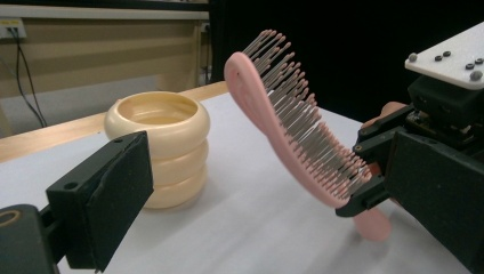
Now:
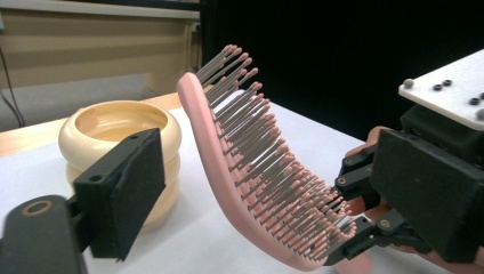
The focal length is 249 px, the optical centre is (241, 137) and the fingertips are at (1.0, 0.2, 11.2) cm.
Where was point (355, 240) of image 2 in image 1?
[372, 192]
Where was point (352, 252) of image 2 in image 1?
[369, 202]
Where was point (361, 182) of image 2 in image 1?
[375, 148]
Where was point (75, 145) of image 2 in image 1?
[121, 129]
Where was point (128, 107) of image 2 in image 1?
[160, 98]
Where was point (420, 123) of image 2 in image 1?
[425, 91]
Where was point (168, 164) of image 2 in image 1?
[193, 152]
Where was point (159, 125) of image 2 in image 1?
[187, 114]
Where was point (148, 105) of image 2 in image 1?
[179, 95]
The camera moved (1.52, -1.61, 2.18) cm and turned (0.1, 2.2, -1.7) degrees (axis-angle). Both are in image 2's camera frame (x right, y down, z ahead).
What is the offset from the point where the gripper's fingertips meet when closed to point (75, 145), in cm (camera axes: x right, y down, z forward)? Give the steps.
Match in image 1: (121, 129)
Lens distortion: small
Without the rotation = (121, 129) rotated by (-0.1, -2.2, 1.7) degrees = (109, 126)
Parallax in x = 109 - 75 = 34 px
Pixels from centre = 109 - 241 = -132 px
Depth = (focal length * move right - pixels from centre * move ahead) / parallax = (249 * 1.52 - (-132) * 2.18) / 34 = (378.48 - (-287.76)) / 34 = 666.24 / 34 = 19.6 cm
Right of the camera: about -13.2 cm
Down from the camera: about 0.7 cm
Offset = (right, down, depth) - fingertips = (-13.2, 0.7, 19.6) - (1.0, 0.2, 11.2) = (-14.2, 0.5, 8.4) cm
Would closing now pinch that exact spot? no
